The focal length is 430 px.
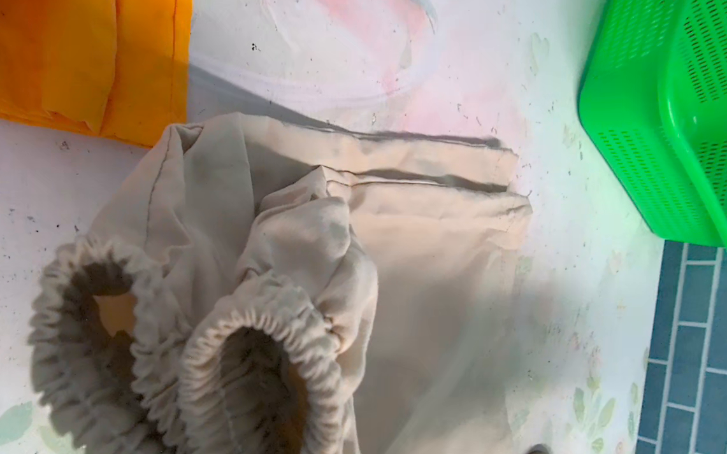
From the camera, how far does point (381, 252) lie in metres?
0.38

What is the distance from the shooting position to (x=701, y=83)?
0.78m

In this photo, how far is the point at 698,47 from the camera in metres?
0.73

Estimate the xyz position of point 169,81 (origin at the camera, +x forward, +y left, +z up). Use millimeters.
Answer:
(260, 120, 82)

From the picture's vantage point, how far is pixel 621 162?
0.63 metres

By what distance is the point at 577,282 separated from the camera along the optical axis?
624 mm

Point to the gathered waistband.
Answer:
(188, 364)

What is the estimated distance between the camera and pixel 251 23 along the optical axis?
0.31 metres

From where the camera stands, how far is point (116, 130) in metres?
0.23

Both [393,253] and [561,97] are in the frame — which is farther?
[561,97]

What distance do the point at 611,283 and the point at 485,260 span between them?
0.31 m

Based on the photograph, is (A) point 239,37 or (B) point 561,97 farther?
(B) point 561,97

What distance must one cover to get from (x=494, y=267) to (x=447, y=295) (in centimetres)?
8.2

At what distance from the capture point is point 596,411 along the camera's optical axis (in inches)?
26.45

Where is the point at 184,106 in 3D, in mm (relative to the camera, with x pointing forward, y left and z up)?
(266, 114, 69)

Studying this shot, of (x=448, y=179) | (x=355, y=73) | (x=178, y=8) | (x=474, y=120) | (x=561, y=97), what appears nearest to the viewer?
(x=178, y=8)

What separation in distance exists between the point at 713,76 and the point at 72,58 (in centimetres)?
85.5

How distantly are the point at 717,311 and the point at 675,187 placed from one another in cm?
29.7
